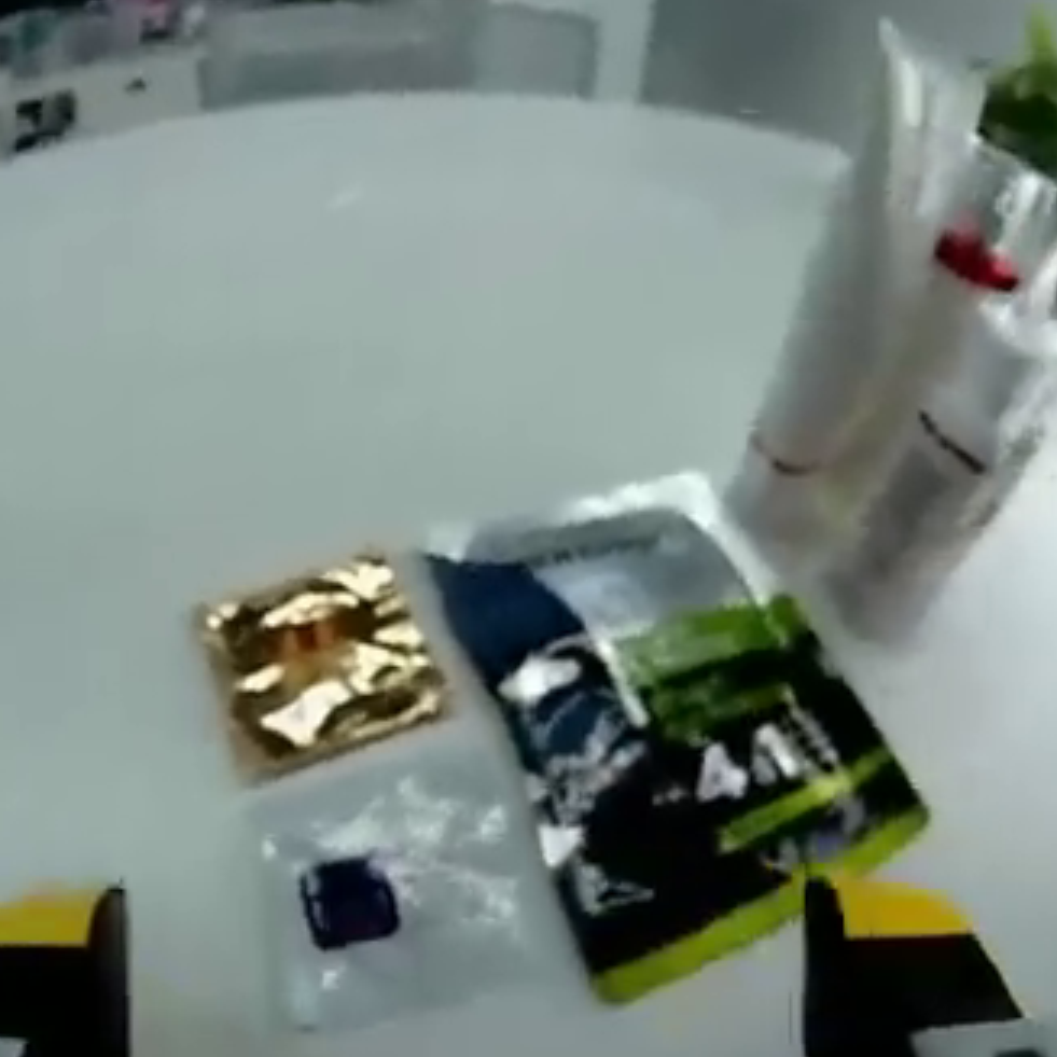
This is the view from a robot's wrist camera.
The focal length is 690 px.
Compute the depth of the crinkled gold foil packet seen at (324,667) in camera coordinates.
~19.9 cm
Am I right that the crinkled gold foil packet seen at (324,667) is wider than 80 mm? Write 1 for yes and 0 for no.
0
